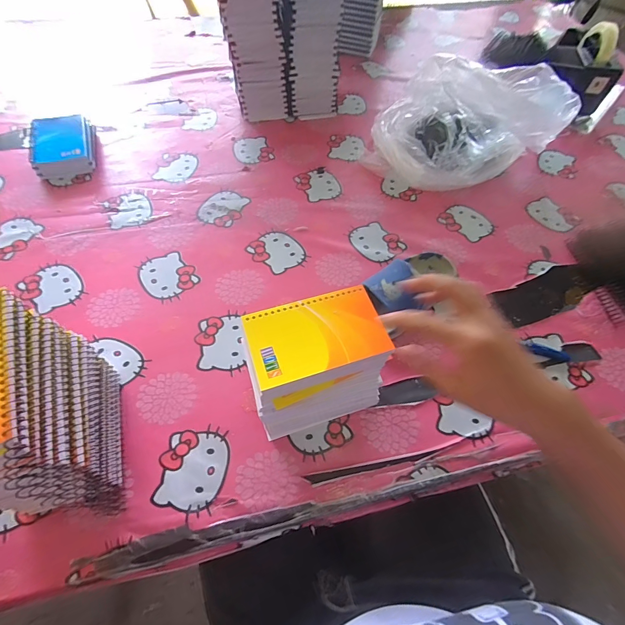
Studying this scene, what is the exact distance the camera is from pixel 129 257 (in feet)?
1.704

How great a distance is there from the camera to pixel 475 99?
0.572m

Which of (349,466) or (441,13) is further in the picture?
(441,13)

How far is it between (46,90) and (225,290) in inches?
26.21

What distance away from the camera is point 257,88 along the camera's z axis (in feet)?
2.173

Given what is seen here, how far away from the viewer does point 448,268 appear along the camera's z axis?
19.98 inches

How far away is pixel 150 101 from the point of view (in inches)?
29.11

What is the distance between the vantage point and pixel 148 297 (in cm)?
48.7

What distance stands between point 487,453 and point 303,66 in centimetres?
69.9

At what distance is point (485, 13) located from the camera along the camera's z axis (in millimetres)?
1021

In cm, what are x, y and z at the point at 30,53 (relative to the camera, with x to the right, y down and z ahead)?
(-67.3, -62.0, 83.4)

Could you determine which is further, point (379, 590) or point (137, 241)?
point (137, 241)

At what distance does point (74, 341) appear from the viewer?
33.6cm

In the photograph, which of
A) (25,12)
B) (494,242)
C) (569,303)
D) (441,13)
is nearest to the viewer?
(569,303)

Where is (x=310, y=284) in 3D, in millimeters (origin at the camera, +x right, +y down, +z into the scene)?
(-3, -41, 506)

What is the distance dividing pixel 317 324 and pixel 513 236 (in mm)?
417

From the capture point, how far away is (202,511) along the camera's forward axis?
35.4 centimetres

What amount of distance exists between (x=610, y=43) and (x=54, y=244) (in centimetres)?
108.6

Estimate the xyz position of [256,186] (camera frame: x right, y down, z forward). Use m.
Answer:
(-0.098, -0.221, 0.613)

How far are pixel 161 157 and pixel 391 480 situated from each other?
2.131 ft

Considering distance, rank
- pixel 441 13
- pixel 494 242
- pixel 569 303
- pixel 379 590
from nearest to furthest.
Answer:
pixel 379 590 → pixel 569 303 → pixel 494 242 → pixel 441 13

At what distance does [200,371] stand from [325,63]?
601mm
